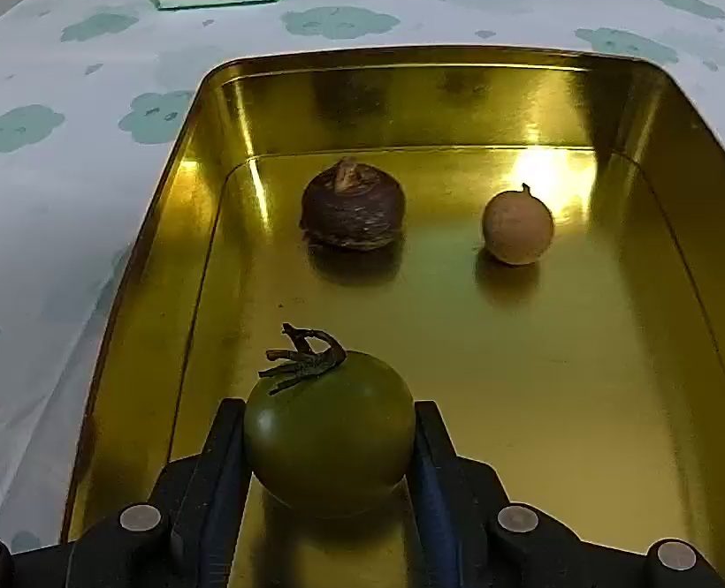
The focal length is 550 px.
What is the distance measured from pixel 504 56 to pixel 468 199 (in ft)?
0.182

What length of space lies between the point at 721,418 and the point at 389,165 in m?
0.154

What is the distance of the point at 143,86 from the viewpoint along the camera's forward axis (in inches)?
10.58

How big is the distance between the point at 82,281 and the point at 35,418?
0.058m

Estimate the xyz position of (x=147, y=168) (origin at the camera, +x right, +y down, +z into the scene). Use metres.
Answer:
(-0.096, -0.056, 0.225)

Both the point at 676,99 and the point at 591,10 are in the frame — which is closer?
the point at 676,99

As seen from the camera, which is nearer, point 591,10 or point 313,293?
point 313,293

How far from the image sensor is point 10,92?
0.939ft

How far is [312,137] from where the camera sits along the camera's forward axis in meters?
0.209

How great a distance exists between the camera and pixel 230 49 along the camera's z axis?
0.285m

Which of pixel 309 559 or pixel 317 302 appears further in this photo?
pixel 317 302

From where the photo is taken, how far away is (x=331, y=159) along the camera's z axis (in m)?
0.215

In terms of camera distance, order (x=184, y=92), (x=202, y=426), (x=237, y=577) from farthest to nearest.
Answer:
(x=184, y=92), (x=202, y=426), (x=237, y=577)

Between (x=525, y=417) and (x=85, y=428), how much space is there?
0.116 meters

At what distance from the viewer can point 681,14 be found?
1.018 feet

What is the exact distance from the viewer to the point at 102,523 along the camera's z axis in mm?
71

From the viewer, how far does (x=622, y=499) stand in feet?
0.436

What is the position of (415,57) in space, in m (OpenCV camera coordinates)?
(0.020, -0.084, 0.182)

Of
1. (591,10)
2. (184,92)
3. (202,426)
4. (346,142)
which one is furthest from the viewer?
(591,10)

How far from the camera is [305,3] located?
31.6cm

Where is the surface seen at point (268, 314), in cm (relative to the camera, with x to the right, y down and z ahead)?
(-3.0, 0.7, 17.4)

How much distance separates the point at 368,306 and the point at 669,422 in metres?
0.104

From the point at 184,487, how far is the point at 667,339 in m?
0.153
